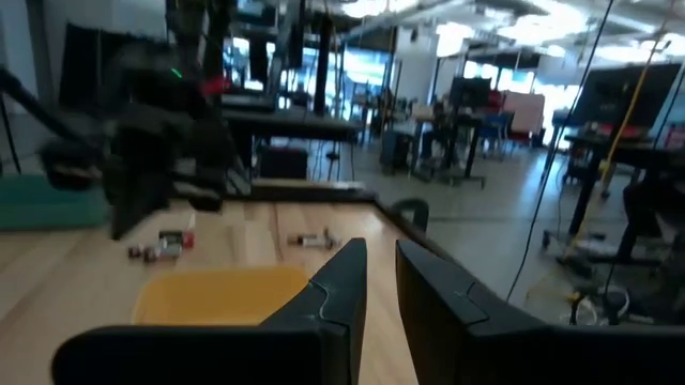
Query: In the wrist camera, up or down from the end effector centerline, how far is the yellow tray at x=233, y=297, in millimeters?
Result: 177 mm down.
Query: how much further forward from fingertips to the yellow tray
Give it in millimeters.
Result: ~213 mm.
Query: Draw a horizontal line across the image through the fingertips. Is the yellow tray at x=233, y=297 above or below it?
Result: Below.
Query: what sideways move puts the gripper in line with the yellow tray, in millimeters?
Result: 131 mm to the left.
